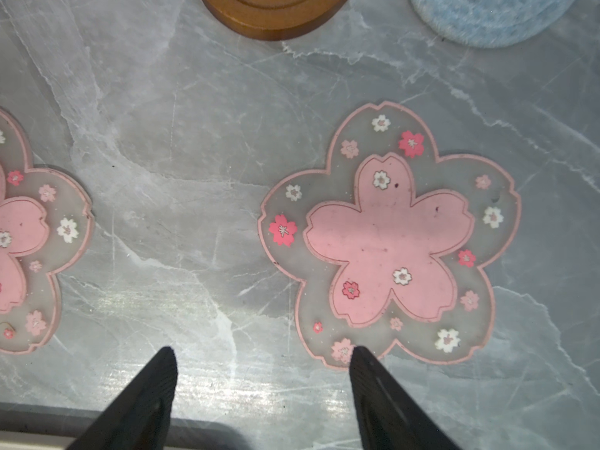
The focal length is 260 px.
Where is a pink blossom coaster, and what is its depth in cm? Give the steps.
Location: (388, 229)
Edge pixels: (261, 209), (485, 266)
Apparent size = √((485 - 261)² + (266 - 209)²) = 231 px
True size ≈ 13.9 cm
Distance from the camera = focal length · true size / apparent size = 260 · 13.9 / 231 = 15.6 cm
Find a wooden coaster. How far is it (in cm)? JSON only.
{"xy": [272, 14], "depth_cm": 15.2}
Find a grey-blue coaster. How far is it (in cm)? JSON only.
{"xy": [482, 18], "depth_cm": 14.9}
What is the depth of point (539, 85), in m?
0.15
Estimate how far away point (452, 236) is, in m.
0.16
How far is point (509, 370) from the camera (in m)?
0.16
